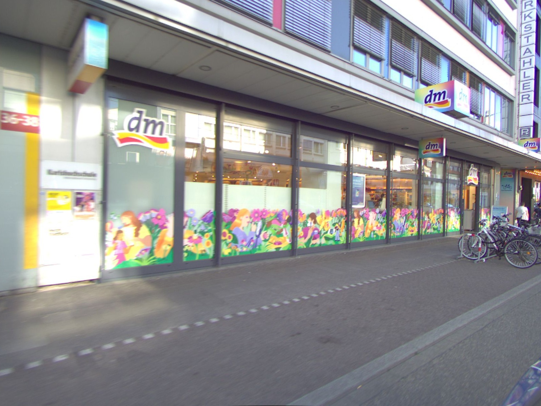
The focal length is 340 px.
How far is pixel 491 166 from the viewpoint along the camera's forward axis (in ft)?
54.2

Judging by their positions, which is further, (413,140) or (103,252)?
(413,140)

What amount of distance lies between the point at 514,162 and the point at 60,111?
21.4 metres

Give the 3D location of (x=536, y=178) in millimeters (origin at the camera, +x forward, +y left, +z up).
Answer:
(21913, -17427, 1536)

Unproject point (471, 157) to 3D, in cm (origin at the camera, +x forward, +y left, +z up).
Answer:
(1453, -874, 190)

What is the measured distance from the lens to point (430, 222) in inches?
495

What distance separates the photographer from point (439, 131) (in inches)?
409

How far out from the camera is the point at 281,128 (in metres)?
7.72

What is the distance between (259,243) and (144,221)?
255 centimetres

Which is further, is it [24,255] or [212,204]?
[212,204]

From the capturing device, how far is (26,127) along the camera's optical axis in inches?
184

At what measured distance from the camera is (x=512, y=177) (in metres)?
19.9

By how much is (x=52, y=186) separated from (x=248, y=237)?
12.1 feet

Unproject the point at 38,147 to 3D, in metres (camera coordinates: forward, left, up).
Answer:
(4.78, 3.30, 0.76)

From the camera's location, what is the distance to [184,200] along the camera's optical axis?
6.21 metres

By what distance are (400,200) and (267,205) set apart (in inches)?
538

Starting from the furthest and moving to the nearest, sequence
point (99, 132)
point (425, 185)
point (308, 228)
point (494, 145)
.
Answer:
1. point (494, 145)
2. point (425, 185)
3. point (308, 228)
4. point (99, 132)

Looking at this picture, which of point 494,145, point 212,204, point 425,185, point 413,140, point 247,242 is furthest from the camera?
point 494,145

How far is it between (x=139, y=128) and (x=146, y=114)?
26 centimetres

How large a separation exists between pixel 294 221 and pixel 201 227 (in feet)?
8.02

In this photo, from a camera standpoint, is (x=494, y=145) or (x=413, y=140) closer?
(x=413, y=140)

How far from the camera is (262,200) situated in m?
7.53

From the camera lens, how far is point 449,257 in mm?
8764
